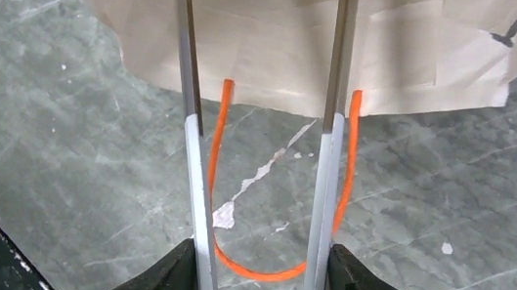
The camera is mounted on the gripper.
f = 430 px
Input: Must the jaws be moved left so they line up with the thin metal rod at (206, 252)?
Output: yes
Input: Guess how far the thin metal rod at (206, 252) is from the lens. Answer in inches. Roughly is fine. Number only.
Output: 5
